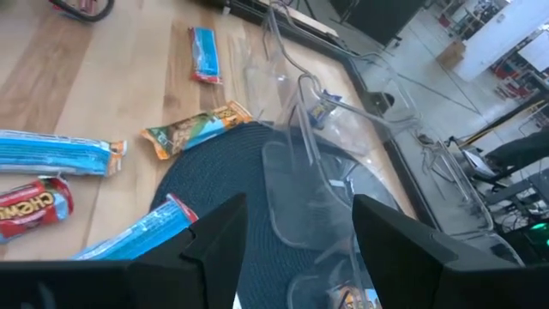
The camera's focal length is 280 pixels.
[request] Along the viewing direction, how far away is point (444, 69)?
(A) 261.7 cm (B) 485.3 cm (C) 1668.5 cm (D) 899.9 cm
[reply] (B)
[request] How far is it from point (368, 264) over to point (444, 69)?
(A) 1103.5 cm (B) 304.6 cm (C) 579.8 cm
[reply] (C)
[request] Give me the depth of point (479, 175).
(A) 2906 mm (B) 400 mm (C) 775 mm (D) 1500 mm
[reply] (A)
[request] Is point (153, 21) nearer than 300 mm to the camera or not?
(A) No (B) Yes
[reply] (A)
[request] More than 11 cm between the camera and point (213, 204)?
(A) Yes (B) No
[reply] (A)
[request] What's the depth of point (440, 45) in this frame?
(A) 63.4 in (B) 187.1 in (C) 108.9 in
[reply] (B)
